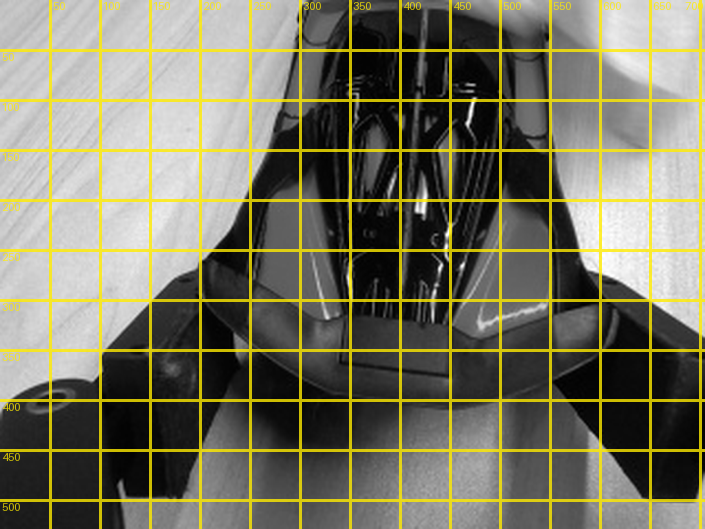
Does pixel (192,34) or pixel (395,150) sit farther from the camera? pixel (192,34)
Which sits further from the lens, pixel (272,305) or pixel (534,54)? pixel (534,54)
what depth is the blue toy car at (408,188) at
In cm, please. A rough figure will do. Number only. 8
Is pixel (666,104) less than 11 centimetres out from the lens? no
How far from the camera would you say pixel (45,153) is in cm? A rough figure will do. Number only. 14
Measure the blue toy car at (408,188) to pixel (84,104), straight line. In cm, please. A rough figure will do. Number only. 12
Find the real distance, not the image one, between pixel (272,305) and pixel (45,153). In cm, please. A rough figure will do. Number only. 11
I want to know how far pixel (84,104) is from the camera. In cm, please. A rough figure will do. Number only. 15
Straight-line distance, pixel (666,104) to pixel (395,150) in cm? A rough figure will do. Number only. 11
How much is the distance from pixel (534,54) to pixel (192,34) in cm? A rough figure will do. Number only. 12
